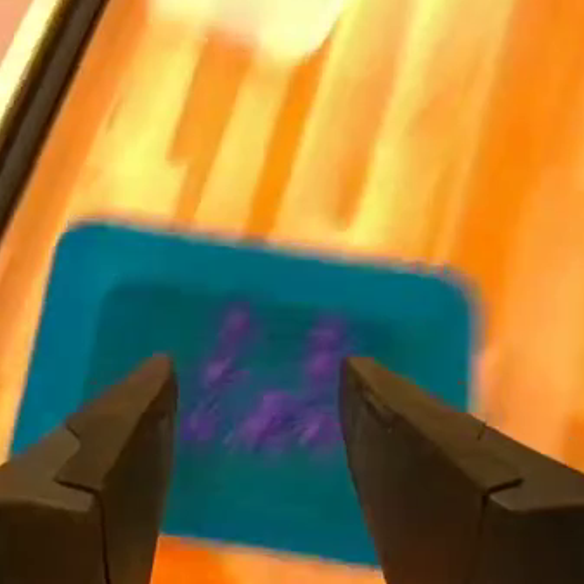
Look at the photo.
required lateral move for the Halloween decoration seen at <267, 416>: Right
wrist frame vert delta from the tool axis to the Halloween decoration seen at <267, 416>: Down by 10.6 cm
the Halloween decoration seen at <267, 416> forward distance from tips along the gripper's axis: 15.2 cm
